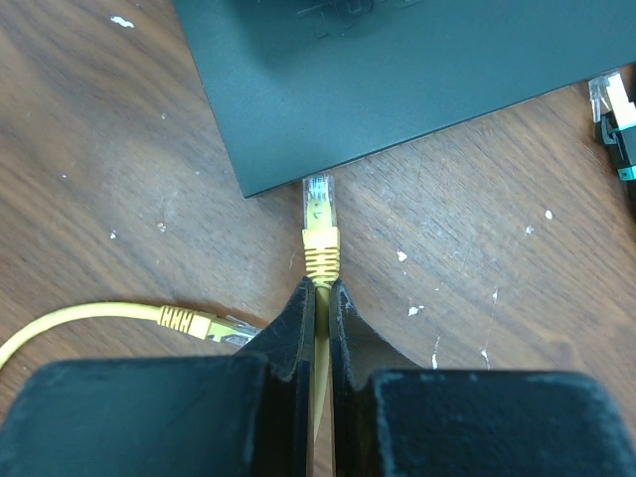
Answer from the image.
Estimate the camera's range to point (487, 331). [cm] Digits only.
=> 17.9
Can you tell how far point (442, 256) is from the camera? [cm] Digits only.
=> 17.4
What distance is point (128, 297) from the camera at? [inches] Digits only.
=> 6.9
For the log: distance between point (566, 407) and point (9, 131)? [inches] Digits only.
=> 8.4
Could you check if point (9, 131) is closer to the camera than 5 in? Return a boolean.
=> False
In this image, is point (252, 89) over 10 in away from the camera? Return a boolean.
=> False
